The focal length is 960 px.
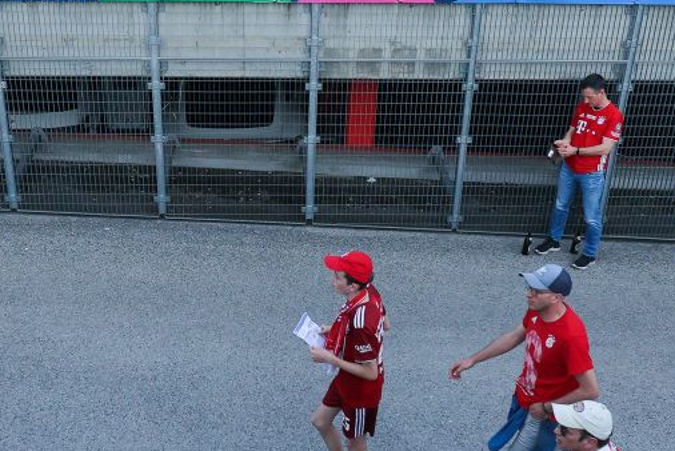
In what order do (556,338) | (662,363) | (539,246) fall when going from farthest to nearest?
(539,246), (662,363), (556,338)

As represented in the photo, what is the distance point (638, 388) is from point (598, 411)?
332 centimetres

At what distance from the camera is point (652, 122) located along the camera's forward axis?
9.40 meters

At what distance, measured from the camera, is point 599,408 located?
4093 mm

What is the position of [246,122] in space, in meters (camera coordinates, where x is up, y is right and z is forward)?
(1.02, -0.91, 9.70)

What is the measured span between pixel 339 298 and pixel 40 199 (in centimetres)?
350

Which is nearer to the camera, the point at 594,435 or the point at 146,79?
the point at 594,435

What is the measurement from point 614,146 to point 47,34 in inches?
217

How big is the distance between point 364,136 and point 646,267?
2998 mm

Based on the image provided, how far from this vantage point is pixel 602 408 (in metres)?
4.14

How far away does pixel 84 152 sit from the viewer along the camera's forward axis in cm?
985

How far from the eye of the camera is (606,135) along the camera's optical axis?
28.4 feet

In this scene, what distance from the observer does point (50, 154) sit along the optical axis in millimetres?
9845

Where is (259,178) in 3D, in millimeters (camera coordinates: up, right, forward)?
(486, -814, 10073)

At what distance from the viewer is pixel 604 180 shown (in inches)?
356

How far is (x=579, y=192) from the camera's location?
9.65m

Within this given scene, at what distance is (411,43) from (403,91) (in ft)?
1.54

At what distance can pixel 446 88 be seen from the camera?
9862 mm

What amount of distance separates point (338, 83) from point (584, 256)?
3.00m

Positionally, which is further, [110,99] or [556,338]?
[110,99]

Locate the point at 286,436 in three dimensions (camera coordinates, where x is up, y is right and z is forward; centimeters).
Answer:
(-143, -35, 639)

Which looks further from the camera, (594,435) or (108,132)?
(108,132)

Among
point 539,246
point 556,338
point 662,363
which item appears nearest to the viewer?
point 556,338
